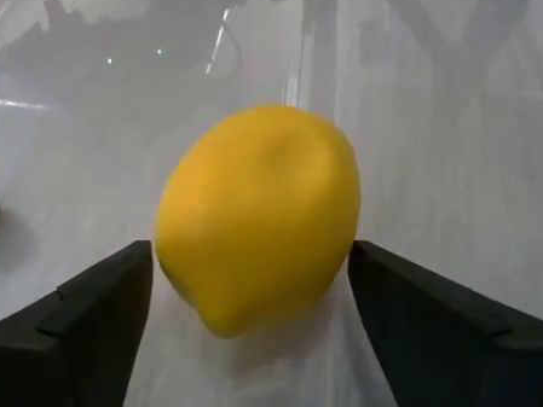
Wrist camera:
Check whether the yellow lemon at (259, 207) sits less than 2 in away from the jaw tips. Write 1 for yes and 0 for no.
1

